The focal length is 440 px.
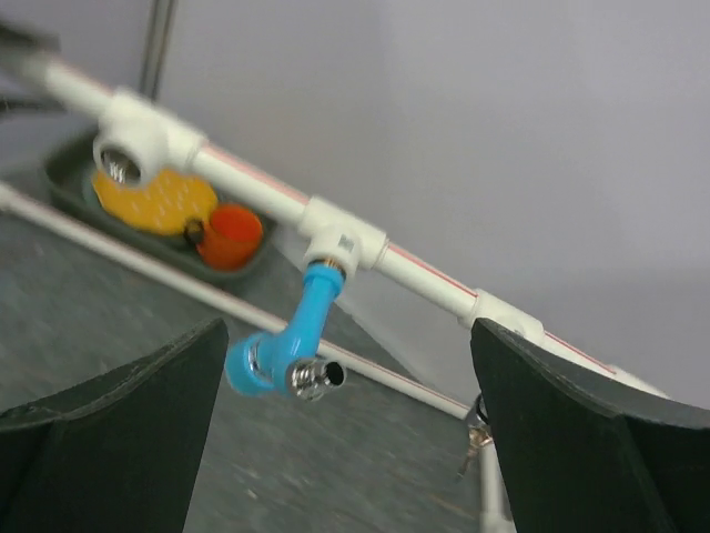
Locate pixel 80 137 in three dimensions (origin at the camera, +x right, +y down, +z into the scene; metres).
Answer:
(-0.447, -0.214, 0.703)

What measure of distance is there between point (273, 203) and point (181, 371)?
0.703 ft

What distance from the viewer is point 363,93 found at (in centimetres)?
65.5

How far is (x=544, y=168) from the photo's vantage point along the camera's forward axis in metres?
0.576

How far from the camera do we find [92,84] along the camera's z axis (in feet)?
0.951

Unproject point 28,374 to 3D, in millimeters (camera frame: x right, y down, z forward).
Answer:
(-387, 127, 510)

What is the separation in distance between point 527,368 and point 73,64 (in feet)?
2.828

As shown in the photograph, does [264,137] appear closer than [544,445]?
No

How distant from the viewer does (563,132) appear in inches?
21.54

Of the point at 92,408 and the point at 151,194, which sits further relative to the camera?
the point at 151,194

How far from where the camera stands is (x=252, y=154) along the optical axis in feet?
2.666

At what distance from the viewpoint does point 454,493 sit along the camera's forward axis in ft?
2.216

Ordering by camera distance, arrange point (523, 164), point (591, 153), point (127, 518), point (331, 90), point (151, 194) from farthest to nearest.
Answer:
point (151, 194) > point (331, 90) > point (523, 164) > point (591, 153) > point (127, 518)

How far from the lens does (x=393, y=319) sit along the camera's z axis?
0.803 m

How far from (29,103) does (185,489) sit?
0.926 feet

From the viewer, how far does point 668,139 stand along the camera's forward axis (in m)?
0.497

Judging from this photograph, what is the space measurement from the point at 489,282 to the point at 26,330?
25.53 inches
